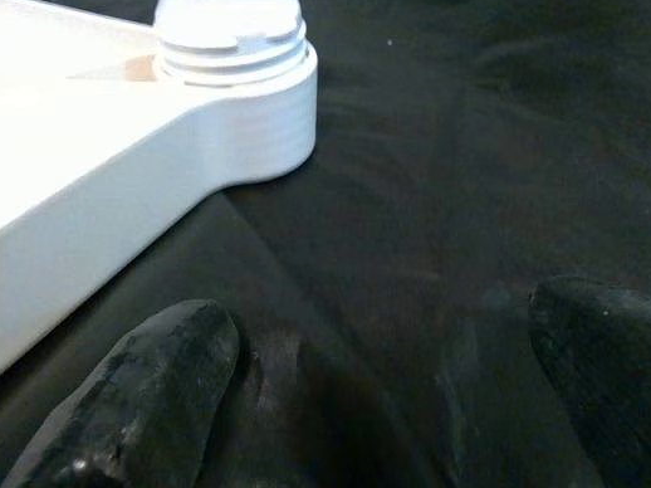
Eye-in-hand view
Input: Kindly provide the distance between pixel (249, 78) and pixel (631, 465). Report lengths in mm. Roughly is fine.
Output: 126
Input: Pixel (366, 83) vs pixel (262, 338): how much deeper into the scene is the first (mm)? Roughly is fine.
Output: 114
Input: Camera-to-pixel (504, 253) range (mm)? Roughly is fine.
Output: 140
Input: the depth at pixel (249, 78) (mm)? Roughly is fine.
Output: 145
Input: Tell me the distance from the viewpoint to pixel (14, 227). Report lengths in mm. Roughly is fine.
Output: 102
